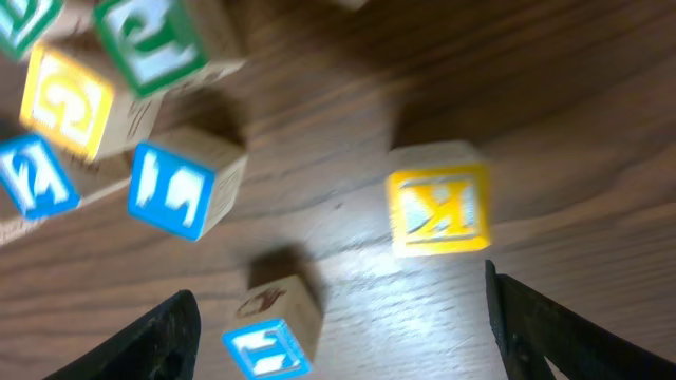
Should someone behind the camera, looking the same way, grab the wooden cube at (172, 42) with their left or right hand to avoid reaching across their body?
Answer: Left.
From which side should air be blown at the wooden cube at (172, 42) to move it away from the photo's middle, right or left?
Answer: Right.
